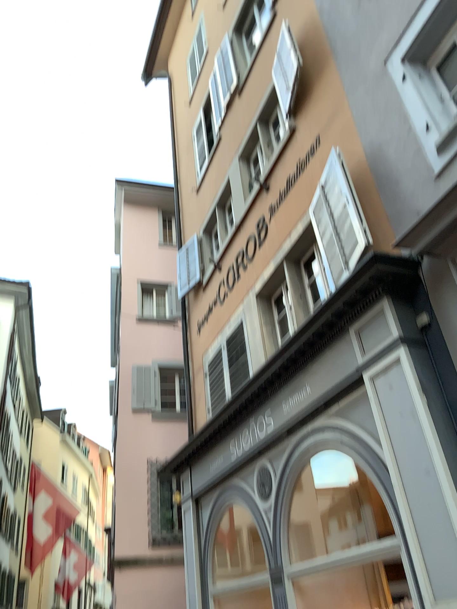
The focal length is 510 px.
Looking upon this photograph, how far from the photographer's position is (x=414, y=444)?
3.46 m

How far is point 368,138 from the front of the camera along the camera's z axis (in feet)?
15.1

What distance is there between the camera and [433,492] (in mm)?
3301

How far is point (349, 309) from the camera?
4238 mm

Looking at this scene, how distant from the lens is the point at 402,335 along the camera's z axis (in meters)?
3.82

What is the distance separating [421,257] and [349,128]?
5.62 feet

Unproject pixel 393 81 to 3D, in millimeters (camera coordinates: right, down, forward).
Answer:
(1445, -1901, 4430)

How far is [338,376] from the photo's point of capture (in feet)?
14.6

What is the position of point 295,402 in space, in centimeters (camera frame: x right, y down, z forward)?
(66, 102, 497)

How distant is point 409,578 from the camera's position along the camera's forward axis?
3406mm

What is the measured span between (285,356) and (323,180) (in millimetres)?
1700

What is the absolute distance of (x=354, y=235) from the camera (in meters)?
4.50

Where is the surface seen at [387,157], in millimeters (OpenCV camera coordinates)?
(1390, -1224, 4387)

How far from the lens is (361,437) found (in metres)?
4.17
